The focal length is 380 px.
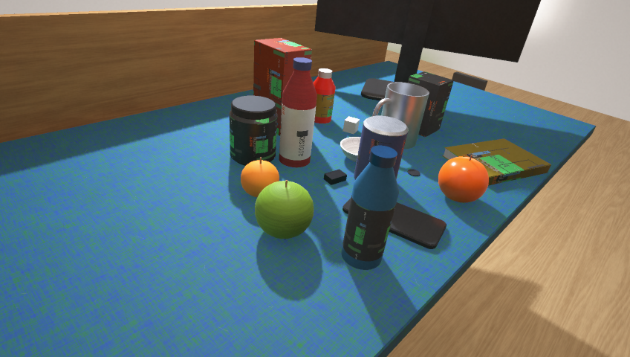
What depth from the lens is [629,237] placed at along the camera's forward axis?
2.200 metres

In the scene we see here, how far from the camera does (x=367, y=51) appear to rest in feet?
4.447

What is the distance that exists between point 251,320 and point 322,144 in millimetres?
442

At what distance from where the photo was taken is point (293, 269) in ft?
1.580

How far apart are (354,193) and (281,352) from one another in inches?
7.45

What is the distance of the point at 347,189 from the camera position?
0.652m

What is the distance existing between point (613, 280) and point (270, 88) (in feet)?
6.622

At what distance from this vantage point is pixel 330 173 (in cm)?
66.8

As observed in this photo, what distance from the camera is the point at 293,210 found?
48.7cm

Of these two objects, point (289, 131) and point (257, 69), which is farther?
point (257, 69)

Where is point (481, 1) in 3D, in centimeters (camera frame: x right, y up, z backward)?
(40.9, 43.5, -94.4)

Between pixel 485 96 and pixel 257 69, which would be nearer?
pixel 257 69

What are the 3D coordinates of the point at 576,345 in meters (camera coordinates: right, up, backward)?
(1.038, -0.663, -1.529)

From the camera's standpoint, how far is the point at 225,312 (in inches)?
16.46

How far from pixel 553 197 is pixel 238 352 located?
2670 millimetres

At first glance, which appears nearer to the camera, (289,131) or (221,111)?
(289,131)

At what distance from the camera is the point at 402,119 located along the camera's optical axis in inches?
30.38
